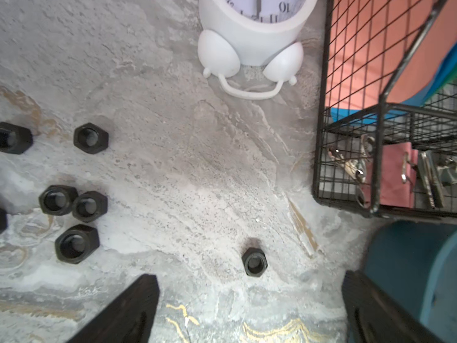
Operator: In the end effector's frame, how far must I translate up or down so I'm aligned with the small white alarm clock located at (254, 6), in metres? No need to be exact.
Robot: up: 0.11 metres
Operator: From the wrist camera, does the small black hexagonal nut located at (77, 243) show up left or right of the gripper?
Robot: left
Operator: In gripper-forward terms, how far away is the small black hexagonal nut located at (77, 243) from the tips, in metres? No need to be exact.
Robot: approximately 0.04 metres
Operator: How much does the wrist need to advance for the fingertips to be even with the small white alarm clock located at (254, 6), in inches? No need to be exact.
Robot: approximately 5 inches
